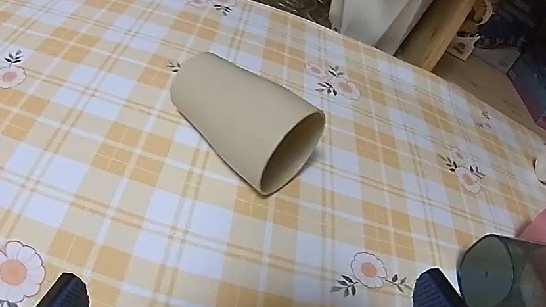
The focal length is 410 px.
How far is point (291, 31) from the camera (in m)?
0.495
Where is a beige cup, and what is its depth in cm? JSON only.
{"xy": [259, 125], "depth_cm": 25.8}
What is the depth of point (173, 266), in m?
0.238
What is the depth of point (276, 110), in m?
0.259
